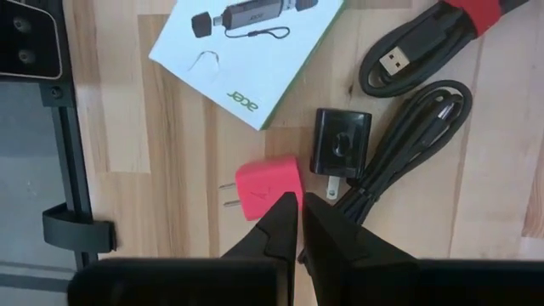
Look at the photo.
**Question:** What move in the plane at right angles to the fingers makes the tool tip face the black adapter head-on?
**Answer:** 2.8 cm to the right, 0.6 cm up

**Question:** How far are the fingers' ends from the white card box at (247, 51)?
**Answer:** 10.3 cm

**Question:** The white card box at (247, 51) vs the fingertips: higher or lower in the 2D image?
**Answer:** higher

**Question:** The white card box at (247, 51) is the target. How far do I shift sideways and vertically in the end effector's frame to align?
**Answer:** 2.6 cm to the left, 5.5 cm up

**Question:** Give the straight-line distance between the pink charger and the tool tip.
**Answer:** 5.9 cm

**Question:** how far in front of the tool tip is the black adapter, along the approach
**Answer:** 5.5 cm

